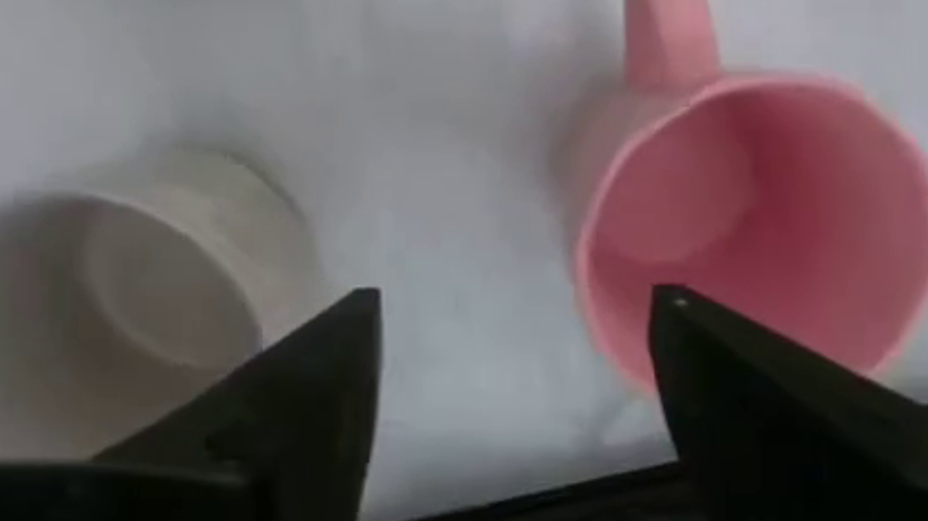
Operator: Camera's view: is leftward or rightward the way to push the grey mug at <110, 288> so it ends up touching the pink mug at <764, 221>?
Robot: Rightward
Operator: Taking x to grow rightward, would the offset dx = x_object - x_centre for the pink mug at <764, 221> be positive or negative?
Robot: Positive
